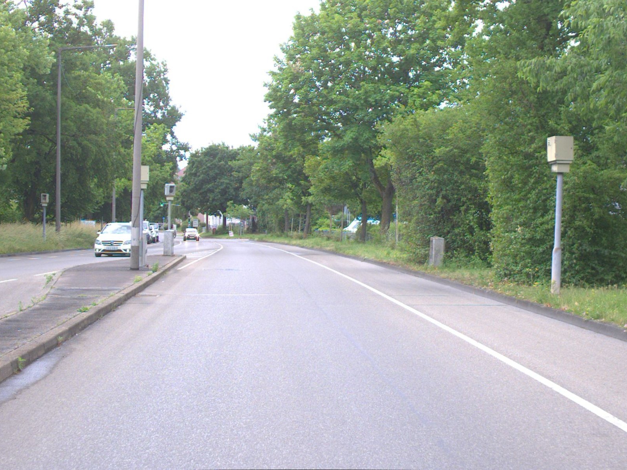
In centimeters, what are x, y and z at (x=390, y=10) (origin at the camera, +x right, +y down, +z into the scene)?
(382, -1114, 6704)

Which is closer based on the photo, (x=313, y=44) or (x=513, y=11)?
(x=513, y=11)

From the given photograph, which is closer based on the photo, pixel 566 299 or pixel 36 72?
pixel 566 299

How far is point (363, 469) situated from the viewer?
8.35m

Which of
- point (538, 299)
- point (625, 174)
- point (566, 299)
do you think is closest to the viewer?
point (566, 299)

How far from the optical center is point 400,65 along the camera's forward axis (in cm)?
6679

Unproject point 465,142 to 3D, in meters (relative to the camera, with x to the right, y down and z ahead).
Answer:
(4.43, -2.68, 39.21)

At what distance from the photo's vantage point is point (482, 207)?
1570 inches

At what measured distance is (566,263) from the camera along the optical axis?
24.4m

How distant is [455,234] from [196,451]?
110ft

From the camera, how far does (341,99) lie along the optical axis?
69.4m

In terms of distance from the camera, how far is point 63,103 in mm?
75562

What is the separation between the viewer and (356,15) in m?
70.0

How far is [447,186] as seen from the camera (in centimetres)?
3988

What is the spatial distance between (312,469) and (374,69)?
5767cm

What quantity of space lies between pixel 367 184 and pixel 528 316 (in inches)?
2224

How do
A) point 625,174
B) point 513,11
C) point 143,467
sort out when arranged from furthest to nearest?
point 513,11 > point 625,174 > point 143,467

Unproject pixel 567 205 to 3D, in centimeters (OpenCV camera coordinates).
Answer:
(511, -58, 2707)

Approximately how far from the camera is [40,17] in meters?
79.0

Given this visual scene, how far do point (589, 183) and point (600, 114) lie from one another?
2502mm

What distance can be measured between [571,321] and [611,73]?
17.0 feet

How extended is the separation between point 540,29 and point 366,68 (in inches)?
1389

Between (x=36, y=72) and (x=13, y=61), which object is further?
(x=36, y=72)
